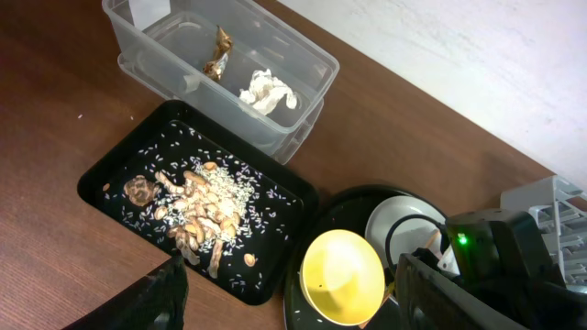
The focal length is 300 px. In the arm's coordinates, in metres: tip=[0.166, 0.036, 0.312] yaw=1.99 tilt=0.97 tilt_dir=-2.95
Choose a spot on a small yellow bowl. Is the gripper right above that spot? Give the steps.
Small yellow bowl: pixel (341, 273)
Going straight down, the gripper lands at: (210, 305)
Offset right in the image: about 0.179 m
Offset up in the image: about 0.046 m
Image right, in the arm's axes = (cos(yaw), sin(yaw)) = (cos(1.99), sin(1.99)) = (-0.407, 0.913)
Image up, in the arm's axes = (-sin(yaw), cos(yaw)) = (-0.913, -0.407)
Move = offset right * image right + offset up * image up = 0.179 * (-0.407, 0.913) + 0.046 * (-0.913, -0.407) = (-0.115, 0.145) m
New position = tip + move = (0.166, 0.036) + (-0.115, 0.145) = (0.051, 0.181) m
Length of the move = sqrt((-0.115)^2 + 0.145^2) = 0.185 m
Lined up (within 0.02 m)? 0.185 >= 0.02, so no
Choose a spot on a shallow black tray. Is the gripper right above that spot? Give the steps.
Shallow black tray: pixel (176, 124)
Going straight down, the gripper lands at: (210, 305)
Offset right in the image: about -0.086 m
Offset up in the image: about 0.252 m
Image right, in the arm's axes = (cos(yaw), sin(yaw)) = (cos(1.99), sin(1.99)) = (-0.407, 0.913)
Image up, in the arm's axes = (-sin(yaw), cos(yaw)) = (-0.913, -0.407)
Move = offset right * image right + offset up * image up = -0.086 * (-0.407, 0.913) + 0.252 * (-0.913, -0.407) = (-0.195, -0.181) m
New position = tip + move = (0.166, 0.036) + (-0.195, -0.181) = (-0.029, -0.145) m
Length of the move = sqrt((-0.195)^2 + (-0.181)^2) = 0.266 m
Lined up (within 0.02 m)? 0.266 >= 0.02, so no
